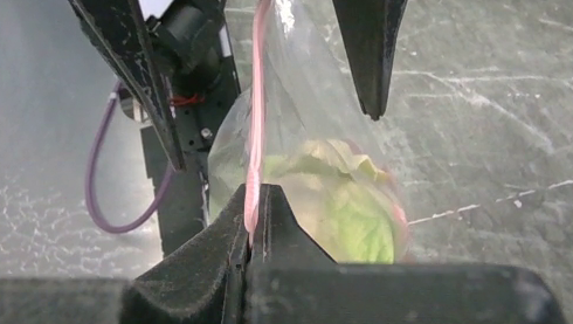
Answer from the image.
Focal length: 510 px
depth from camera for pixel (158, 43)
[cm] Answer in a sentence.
It's 48.9 cm away.
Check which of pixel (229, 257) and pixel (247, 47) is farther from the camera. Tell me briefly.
Pixel (247, 47), I'd say.
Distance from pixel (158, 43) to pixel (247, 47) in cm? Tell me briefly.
16.6 cm
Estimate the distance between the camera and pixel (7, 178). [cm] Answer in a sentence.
Its depth is about 61.4 cm.
